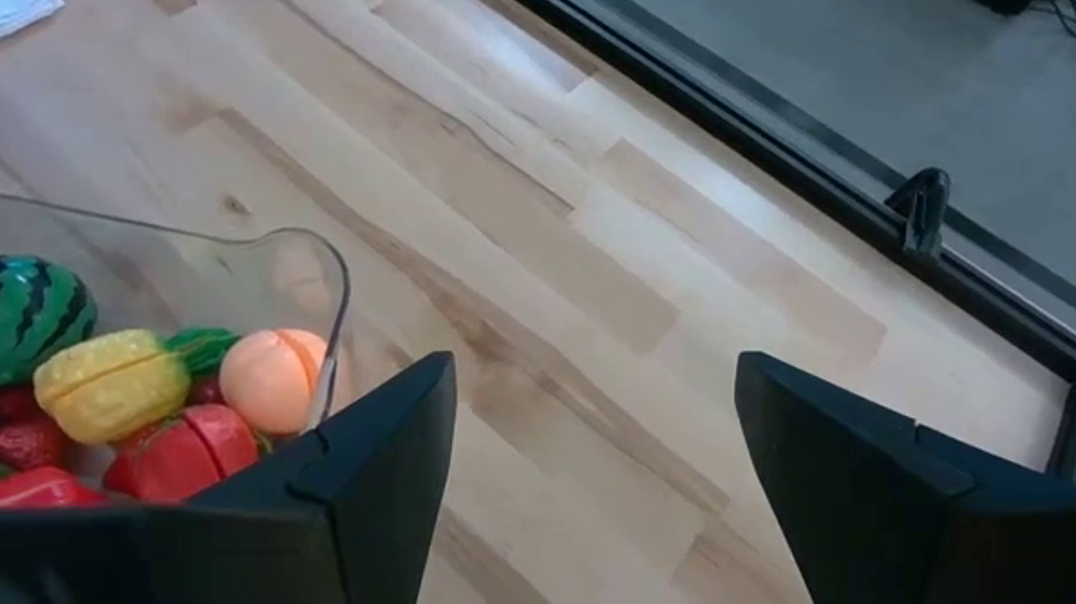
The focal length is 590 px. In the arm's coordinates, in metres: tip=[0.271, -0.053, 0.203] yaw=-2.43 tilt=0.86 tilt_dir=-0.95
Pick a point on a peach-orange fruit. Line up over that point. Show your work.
Peach-orange fruit: pixel (273, 373)
Spot straight below the gripper: (531, 515)
Error right in the picture: about -0.124 m
Error up in the picture: about 0.053 m
Picture right, in the arm's axes = (cos(yaw), sin(yaw)) = (cos(-2.43), sin(-2.43)) = (-0.757, -0.653)
Picture up, in the arm's axes = (-sin(yaw), cos(yaw)) = (0.653, -0.757)
Move = error right * picture right + error up * picture up = -0.124 * (-0.757, -0.653) + 0.053 * (0.653, -0.757) = (0.128, 0.041) m
Goal = tip + move = (0.271, -0.053) + (0.128, 0.041) = (0.399, -0.012) m
Distance to move = sqrt(0.128^2 + 0.041^2) = 0.134 m
Lined up already (within 0.02 m)? 0.134 >= 0.02, so no
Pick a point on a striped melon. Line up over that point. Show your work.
Striped melon: pixel (26, 317)
Spot straight below the gripper: (531, 515)
Error right in the picture: about -0.228 m
Error up in the picture: about 0.069 m
Picture right, in the arm's axes = (cos(yaw), sin(yaw)) = (cos(-2.43), sin(-2.43)) = (-0.757, -0.653)
Picture up, in the arm's axes = (-sin(yaw), cos(yaw)) = (0.653, -0.757)
Move = error right * picture right + error up * picture up = -0.228 * (-0.757, -0.653) + 0.069 * (0.653, -0.757) = (0.218, 0.097) m
Goal = tip + move = (0.271, -0.053) + (0.218, 0.097) = (0.489, 0.044) m
Distance to move = sqrt(0.218^2 + 0.097^2) = 0.239 m
Lined up already (within 0.02 m)? 0.239 >= 0.02, so no
